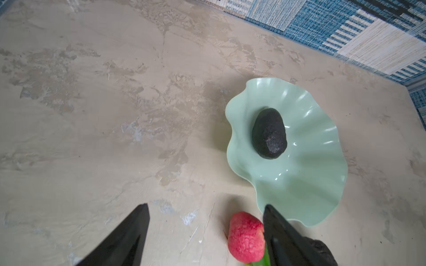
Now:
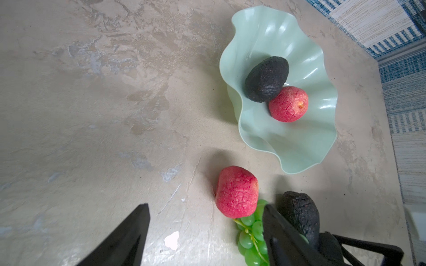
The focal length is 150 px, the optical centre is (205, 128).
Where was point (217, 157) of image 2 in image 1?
[230, 202]
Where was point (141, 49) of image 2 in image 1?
[168, 119]
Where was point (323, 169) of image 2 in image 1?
[346, 212]
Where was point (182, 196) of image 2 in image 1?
[199, 238]
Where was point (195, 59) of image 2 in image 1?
[208, 119]
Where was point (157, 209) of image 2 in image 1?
[179, 249]
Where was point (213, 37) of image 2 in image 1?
[223, 98]
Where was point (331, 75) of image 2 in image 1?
[346, 110]
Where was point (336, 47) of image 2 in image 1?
[348, 82]
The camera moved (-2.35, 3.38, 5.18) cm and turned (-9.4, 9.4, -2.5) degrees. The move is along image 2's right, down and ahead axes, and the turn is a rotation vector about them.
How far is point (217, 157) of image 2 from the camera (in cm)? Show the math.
Same point in image 1: (230, 202)
Lens distortion: small, but non-square pixels can throw off triangulation
Estimated depth ≈ 21.4 cm
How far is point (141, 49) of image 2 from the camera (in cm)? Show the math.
Same point in image 1: (168, 119)
Lens distortion: small, but non-square pixels can throw off triangulation
Estimated depth ≈ 19.4 cm
